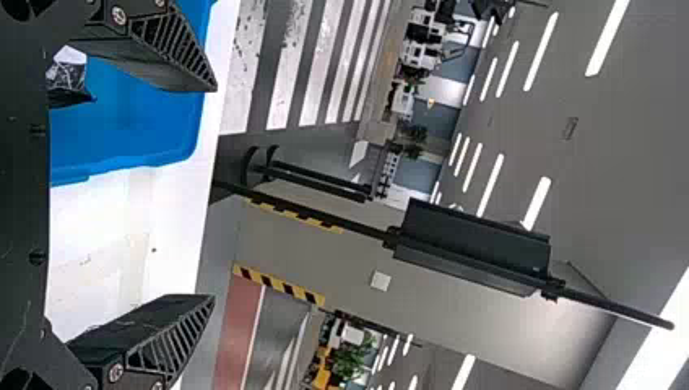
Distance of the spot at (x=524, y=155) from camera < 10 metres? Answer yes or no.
yes
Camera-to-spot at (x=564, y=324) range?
2.33 metres
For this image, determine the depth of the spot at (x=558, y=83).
4.65 metres
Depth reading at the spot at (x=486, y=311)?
2.43 metres
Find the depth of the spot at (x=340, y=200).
2.95 metres
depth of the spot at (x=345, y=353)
9.44 metres
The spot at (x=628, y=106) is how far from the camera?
2.92 metres
